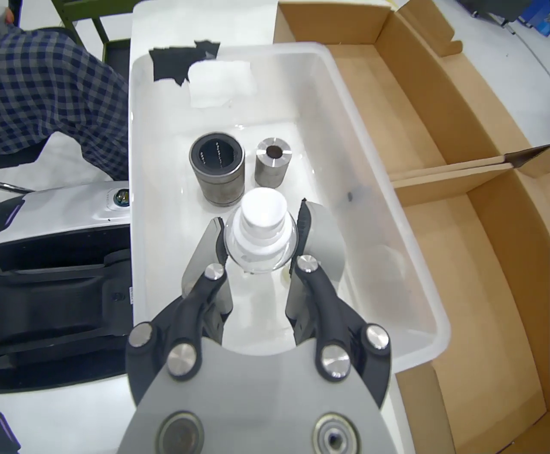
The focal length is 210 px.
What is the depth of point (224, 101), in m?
0.24
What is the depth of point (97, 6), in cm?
59.0
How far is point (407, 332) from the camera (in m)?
0.15
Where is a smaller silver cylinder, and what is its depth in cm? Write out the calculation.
Position in the image: (271, 165)
Edges: (255, 160), (288, 165)
Span in the image = √((288 - 255)² + (165 - 160)²) = 33 px
Actual span ≈ 3.4 cm
Distance = focal length · actual span / span in the image = 210 · 3.4 / 33 = 21.6 cm
